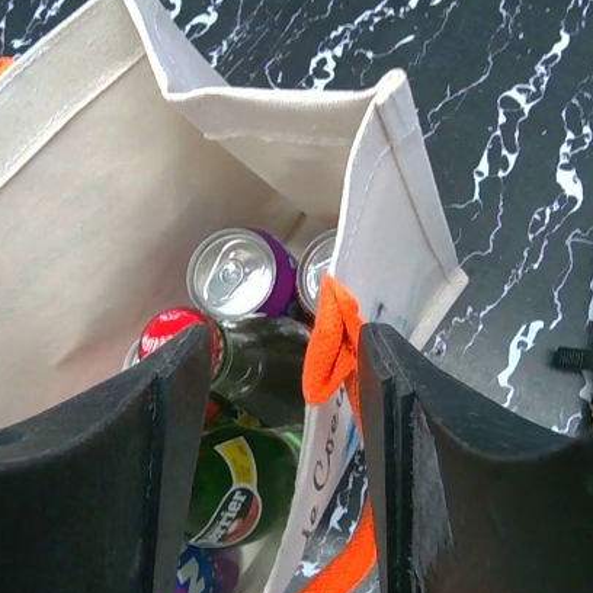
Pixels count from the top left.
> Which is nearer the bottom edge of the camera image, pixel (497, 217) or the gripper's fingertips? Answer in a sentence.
The gripper's fingertips are nearer the bottom of the camera image than pixel (497, 217).
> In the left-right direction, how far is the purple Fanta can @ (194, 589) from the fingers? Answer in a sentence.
The sideways correction needed to align the end effector with the purple Fanta can @ (194, 589) is 0.060 m to the left.
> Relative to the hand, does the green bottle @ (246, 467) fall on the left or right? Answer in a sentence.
From the hand's current position, the green bottle @ (246, 467) is to the left.
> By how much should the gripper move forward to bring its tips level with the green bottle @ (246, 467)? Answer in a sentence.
The axial distance from the jaws to the green bottle @ (246, 467) is 0.029 m.
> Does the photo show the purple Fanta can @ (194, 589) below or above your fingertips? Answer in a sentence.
The purple Fanta can @ (194, 589) appears below the fingertips in the photo.
